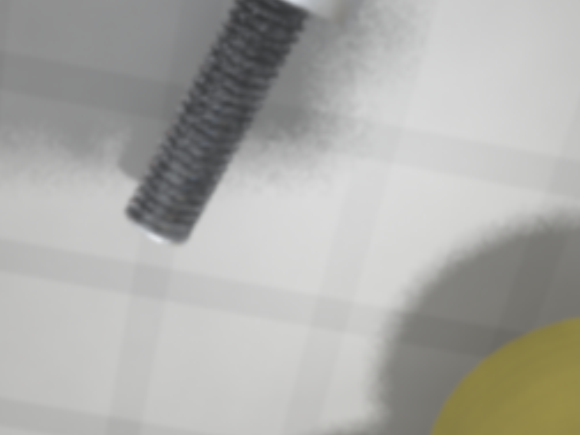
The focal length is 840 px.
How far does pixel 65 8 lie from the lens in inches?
7.03

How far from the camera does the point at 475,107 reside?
19.4 centimetres

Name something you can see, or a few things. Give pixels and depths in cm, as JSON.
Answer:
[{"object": "bolt", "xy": [245, 58], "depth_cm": 16.5}]

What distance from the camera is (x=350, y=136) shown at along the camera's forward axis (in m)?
0.20

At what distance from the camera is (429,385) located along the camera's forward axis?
221mm

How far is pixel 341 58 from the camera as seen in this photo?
18.8 centimetres
